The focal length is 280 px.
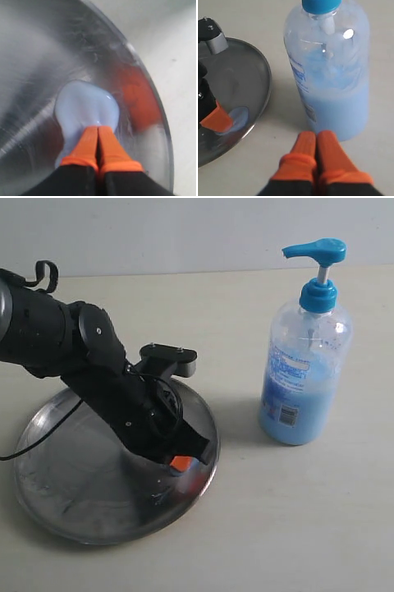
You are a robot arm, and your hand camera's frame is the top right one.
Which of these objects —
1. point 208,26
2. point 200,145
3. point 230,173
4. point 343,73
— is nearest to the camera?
point 343,73

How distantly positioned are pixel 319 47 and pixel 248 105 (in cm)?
22.5

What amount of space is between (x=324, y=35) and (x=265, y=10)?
0.375 m

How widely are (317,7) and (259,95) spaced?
23.9cm

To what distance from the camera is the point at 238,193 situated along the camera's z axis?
1.233ft

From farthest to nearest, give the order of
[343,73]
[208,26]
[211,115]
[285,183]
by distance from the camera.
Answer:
[211,115]
[208,26]
[343,73]
[285,183]

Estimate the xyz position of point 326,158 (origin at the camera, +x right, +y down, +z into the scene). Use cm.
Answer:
(1.0, 2.0, 9.4)

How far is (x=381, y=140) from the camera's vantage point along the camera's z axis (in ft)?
1.234

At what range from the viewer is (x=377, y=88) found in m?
0.424

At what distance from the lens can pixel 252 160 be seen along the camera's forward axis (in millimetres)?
398

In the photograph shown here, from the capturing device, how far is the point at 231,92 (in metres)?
0.471

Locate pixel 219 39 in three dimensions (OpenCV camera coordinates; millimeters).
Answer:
(-93, -72, 344)

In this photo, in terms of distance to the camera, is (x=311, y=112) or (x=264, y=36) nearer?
(x=311, y=112)

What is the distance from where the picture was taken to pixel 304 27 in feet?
0.823

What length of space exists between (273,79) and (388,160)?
22.2 centimetres

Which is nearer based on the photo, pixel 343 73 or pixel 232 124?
pixel 343 73

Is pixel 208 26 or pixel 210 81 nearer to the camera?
pixel 208 26

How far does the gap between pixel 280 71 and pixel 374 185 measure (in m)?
0.235

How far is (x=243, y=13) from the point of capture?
59.1 cm

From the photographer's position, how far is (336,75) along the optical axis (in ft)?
0.893

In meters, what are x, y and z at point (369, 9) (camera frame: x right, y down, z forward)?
(0.142, -0.172, 0.530)

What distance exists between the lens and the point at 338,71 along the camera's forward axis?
0.879ft

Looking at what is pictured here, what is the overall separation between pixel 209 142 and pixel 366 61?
26.1cm
